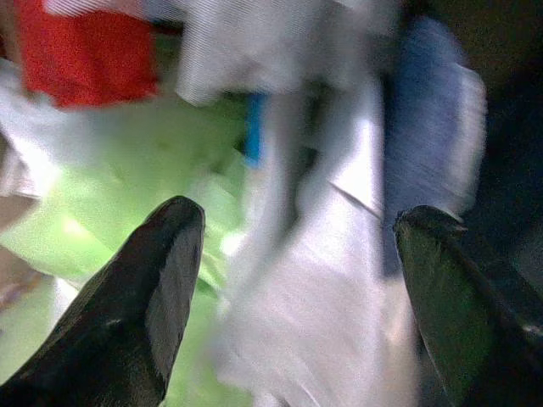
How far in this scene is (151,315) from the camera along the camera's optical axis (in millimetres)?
60

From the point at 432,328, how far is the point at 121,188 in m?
0.353

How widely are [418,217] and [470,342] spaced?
3.3 cm

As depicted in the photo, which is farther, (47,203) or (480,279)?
(47,203)

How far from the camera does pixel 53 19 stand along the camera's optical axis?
169 millimetres

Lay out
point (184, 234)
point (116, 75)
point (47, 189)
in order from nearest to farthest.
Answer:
point (184, 234) → point (116, 75) → point (47, 189)

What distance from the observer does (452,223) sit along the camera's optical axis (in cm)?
8.0

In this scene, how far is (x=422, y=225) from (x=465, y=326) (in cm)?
2.6

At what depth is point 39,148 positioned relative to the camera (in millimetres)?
320

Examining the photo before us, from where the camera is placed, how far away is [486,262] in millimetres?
67

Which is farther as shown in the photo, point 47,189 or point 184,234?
point 47,189

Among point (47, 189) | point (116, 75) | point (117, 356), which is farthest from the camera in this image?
point (47, 189)

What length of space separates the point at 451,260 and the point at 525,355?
2.0 cm

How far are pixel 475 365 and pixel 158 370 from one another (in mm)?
61

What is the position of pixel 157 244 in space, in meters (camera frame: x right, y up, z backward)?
(-0.023, -0.009, -0.070)

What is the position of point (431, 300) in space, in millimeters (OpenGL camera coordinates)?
(39, -24, -83)

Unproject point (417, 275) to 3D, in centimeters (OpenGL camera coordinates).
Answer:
(3.8, -2.0, -9.0)

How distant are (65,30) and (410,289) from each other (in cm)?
19.5

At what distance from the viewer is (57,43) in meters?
0.174

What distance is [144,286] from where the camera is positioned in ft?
0.198

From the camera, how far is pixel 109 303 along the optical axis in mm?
58

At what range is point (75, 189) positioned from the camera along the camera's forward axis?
34.3cm

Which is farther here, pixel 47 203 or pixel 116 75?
pixel 47 203
